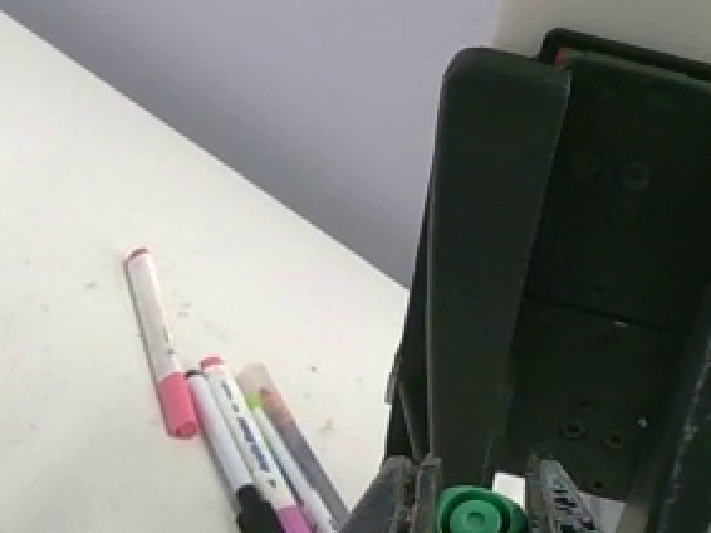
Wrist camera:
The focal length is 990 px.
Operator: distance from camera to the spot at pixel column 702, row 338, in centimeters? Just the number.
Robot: 17
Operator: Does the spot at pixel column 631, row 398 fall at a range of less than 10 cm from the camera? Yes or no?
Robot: No.
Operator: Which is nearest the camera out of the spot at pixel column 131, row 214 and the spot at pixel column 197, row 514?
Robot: spot at pixel column 197, row 514
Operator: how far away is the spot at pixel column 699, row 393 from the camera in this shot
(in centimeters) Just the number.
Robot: 17
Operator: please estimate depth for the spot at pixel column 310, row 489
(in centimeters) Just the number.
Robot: 45
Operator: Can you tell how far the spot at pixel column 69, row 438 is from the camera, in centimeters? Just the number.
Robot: 41
